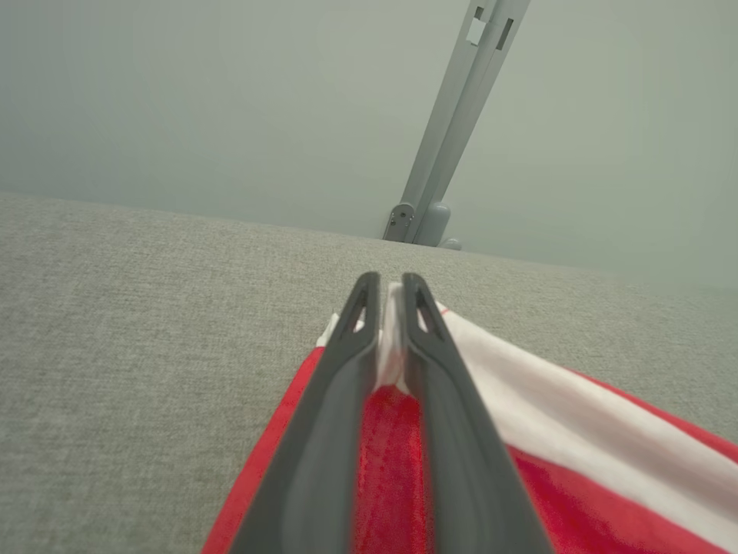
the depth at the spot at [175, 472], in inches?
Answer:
4.5 in
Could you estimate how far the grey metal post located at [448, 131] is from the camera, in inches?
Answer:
20.0 in
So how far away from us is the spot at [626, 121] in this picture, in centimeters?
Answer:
52.9 cm
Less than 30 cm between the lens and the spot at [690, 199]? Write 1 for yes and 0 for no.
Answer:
0
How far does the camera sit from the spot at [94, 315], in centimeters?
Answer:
14.9 cm
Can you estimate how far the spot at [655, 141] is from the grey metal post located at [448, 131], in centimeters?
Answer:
34.0 cm
